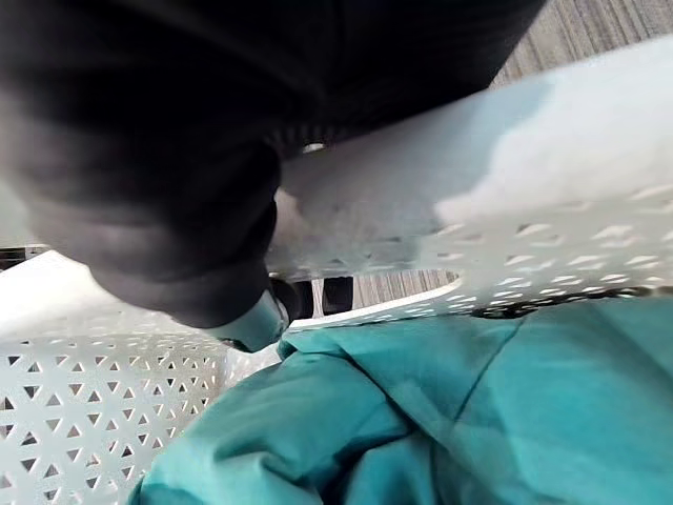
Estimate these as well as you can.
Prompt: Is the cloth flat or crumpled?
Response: Crumpled

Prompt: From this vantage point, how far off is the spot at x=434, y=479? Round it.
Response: About 12 centimeters

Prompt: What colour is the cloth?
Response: Teal

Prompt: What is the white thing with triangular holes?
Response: It is a plastic basket.

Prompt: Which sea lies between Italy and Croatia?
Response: The Adriatic Sea lies between Italy and Croatia.

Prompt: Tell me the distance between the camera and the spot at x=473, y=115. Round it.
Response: About 6 centimeters

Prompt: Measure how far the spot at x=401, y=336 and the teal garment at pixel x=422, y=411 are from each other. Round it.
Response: About 3 centimeters

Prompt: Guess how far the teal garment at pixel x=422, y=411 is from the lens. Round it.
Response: About 13 centimeters

